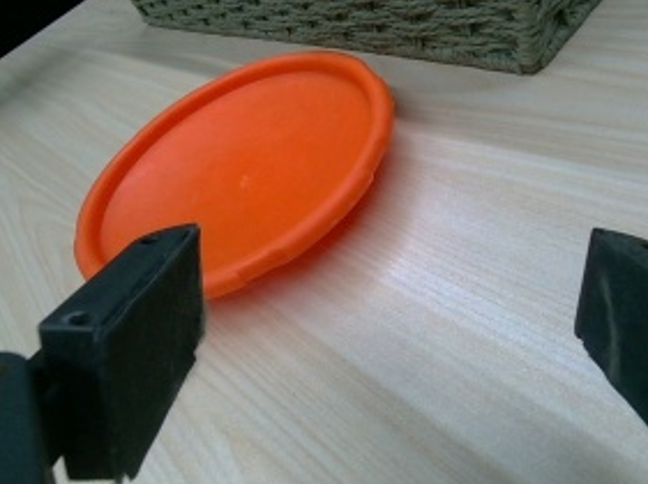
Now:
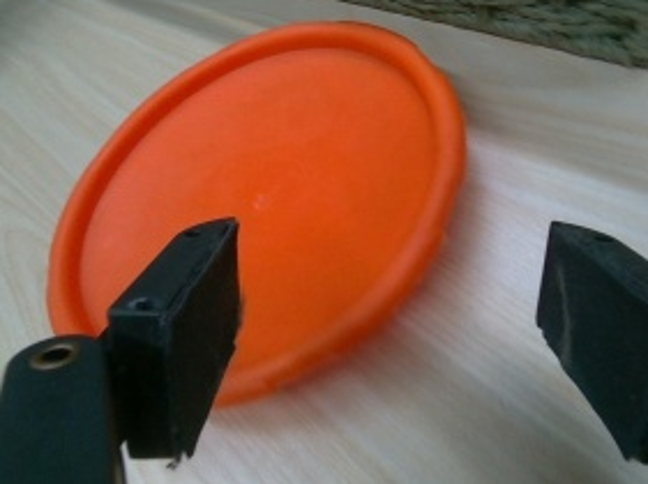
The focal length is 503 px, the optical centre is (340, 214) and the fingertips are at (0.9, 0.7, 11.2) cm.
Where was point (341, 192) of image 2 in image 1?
[306, 168]
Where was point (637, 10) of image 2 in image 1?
[514, 29]
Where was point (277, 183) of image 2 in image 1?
[259, 167]
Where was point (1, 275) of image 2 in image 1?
[31, 254]
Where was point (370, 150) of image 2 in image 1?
[328, 138]
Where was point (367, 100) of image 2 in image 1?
[329, 105]
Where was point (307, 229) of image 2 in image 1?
[279, 194]
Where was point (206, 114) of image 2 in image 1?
[205, 124]
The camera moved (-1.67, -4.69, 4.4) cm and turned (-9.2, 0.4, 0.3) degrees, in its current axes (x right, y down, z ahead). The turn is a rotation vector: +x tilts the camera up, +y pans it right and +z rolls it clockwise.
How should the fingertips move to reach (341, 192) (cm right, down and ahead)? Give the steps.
Match in image 1: (306, 168)
Lens distortion: small
Corrected for the turn = (306, 168) rotated by (9.2, -0.4, -0.3) degrees = (301, 85)
Shift in y = 85 - 192 = -107 px
Pixels from centre = 85 - 214 = -129 px
Depth = (focal length × move down - pixels from centre × move ahead) / shift = (503 × (-4.69) - (-129) × 4.4) / (-107) = (-2359.07 - (-567.6)) / (-107) = -1791.47 / (-107) = 16.7 cm
Right of the camera = (x - centre x) × depth / focal length = (341 - 340) × 16.7 / 503 = 0.0 cm
Down from the camera = (y - centre y) × depth / focal length = (192 - 214) × 16.7 / 503 = -0.7 cm
From the fingertips = (right, down, depth) - fingertips = (0.0, -0.7, 16.7) - (0.9, 0.7, 11.2) = (-0.9, -1.4, 5.5) cm
Between the fingers? no
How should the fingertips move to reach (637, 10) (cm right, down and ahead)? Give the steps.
Match in image 1: (514, 29)
Lens distortion: small
Corrected for the turn = (514, 29) rotated by (9.2, -0.4, -0.3) degrees = (522, -70)
Shift in x = 522 - 637 = -115 px
Pixels from centre = 522 - 340 = 182 px
Depth = (focal length × move right - pixels from centre × move ahead) / shift = (503 × (-1.67) - 182 × 4.4) / (-115) = (-840.01 - 800.8) / (-115) = -1640.81 / (-115) = 14.3 cm
Right of the camera = (x - centre x) × depth / focal length = (637 - 340) × 14.3 / 503 = 8.4 cm
Down from the camera = (y - centre y) × depth / focal length = (10 - 214) × 14.3 / 503 = -5.8 cm
From the fingertips = (right, down, depth) - fingertips = (8.4, -5.8, 14.3) - (0.9, 0.7, 11.2) = (7.5, -6.5, 3.1) cm
Between the fingers? no
